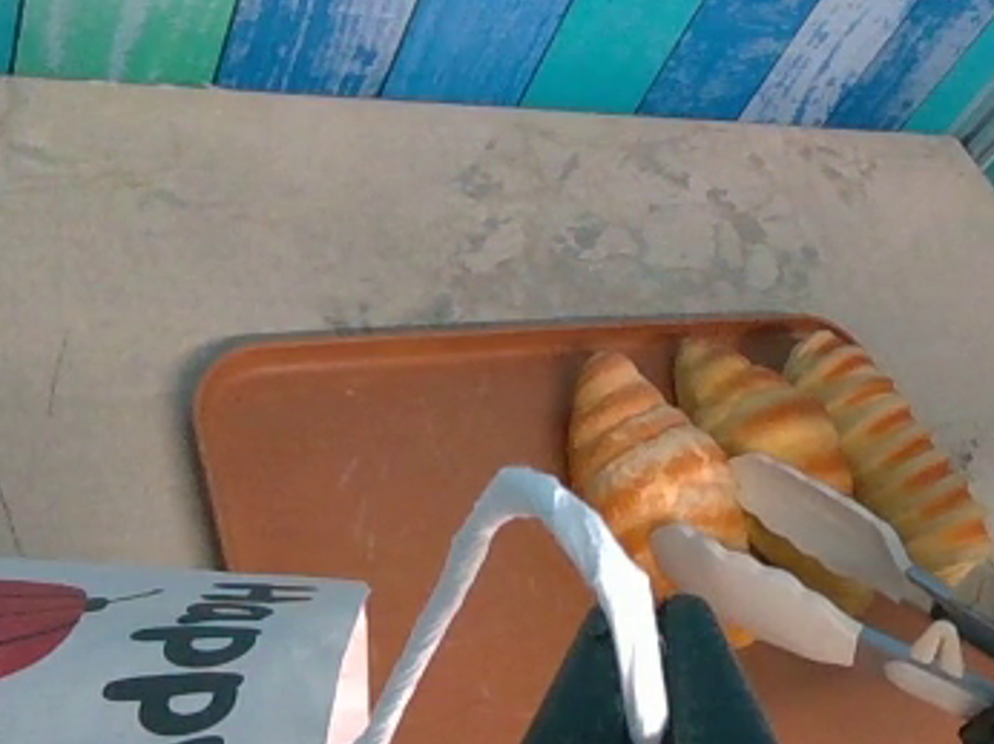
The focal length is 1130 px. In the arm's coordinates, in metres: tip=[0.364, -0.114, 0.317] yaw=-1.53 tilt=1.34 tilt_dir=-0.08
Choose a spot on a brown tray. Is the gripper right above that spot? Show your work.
Brown tray: pixel (351, 446)
Spot straight below the gripper: below the image
Gap right in the image ~ 0.017 m
Gap up in the image ~ 0.243 m
Image right, in the arm's axes = (cos(yaw), sin(yaw)) = (cos(-1.53), sin(-1.53)) = (0.041, -0.999)
Image up, in the arm's axes = (-sin(yaw), cos(yaw)) = (0.999, 0.041)
Move = gap right * image right + gap up * image up = 0.017 * (0.041, -0.999) + 0.243 * (0.999, 0.041) = (0.243, -0.007) m
Target = tip + move = (0.364, -0.114) + (0.243, -0.007) = (0.607, -0.121) m
Distance to move = sqrt(0.243**2 + (-0.007)**2) = 0.243 m
Lined up (within 0.02 m)? 0.243 >= 0.02, so no
